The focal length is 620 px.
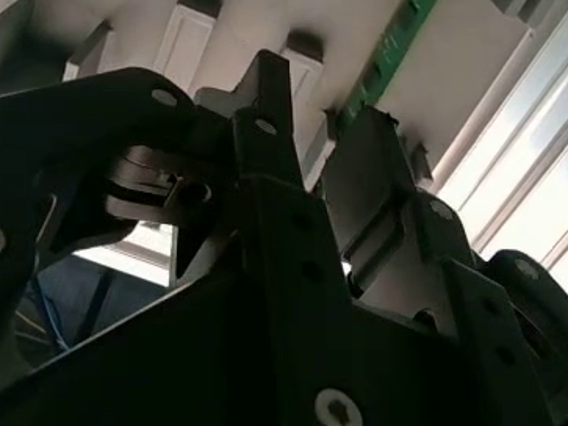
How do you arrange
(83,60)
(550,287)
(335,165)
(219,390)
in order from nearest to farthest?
(219,390), (550,287), (335,165), (83,60)

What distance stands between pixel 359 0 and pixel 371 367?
0.20 meters

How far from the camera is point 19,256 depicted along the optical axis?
7.2cm

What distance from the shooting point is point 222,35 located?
0.26 metres

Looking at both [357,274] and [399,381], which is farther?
[357,274]

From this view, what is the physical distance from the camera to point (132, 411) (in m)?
0.07

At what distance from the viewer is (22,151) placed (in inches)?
3.35

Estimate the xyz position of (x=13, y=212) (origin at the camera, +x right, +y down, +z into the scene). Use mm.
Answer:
(-33, 0, 76)

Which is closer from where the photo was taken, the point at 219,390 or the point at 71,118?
the point at 219,390

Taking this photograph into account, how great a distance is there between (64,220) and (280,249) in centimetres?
3.7

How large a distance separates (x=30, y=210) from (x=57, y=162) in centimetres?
1.2

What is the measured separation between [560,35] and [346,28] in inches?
3.62

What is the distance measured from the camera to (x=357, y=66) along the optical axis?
0.26 m

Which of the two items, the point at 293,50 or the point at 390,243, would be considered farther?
the point at 293,50

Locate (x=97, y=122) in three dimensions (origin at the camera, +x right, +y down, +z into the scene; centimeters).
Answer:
(-3.0, -1.4, 9.7)

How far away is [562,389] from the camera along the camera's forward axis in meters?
0.11

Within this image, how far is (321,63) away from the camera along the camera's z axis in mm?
250

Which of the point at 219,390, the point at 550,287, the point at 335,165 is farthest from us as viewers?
the point at 335,165

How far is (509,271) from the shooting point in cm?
12.3

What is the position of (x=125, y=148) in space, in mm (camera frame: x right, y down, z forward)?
(-26, -11, 101)

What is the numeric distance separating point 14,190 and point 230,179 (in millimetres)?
41

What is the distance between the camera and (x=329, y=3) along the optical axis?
0.805 feet
